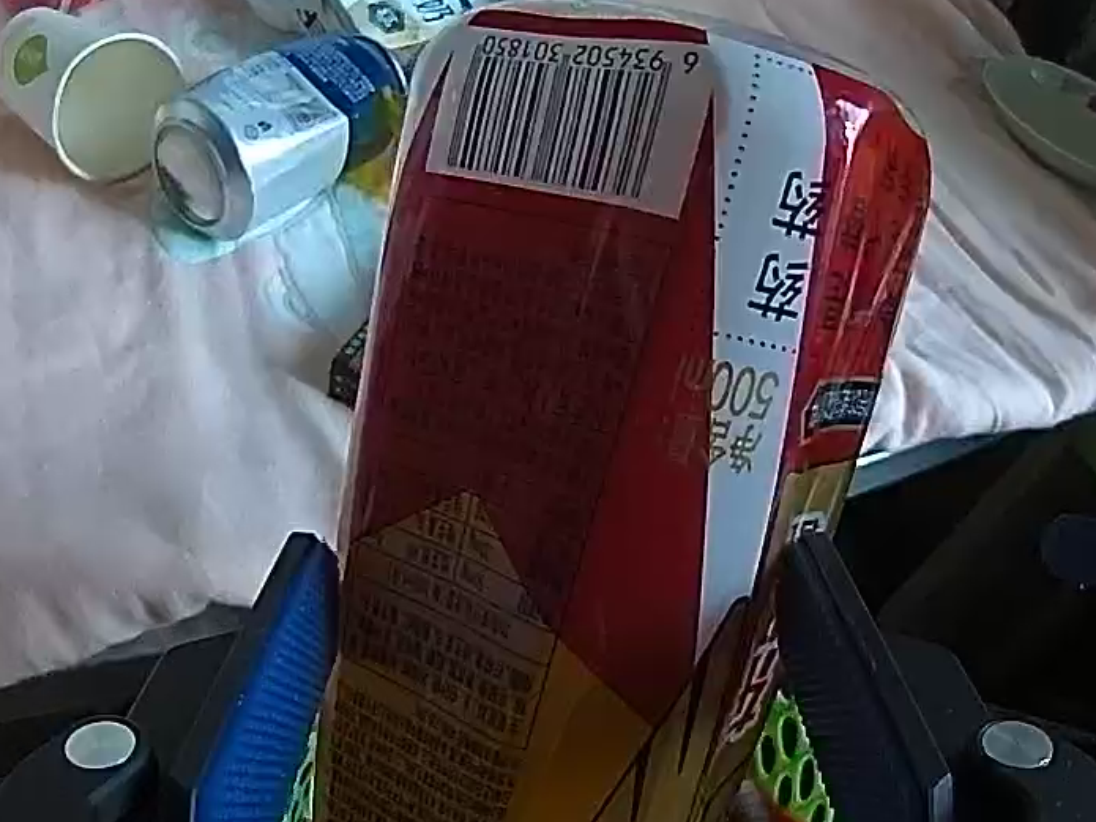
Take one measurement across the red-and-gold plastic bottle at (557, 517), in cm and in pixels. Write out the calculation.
Actual size: about 5.0 cm
Opposite edges: (351, 462), (773, 575)
Size in the image = sqrt((773 - 351)^2 + (575 - 462)^2) = 437 px
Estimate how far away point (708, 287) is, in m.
0.096
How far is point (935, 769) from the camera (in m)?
0.071
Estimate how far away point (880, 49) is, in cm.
71.8
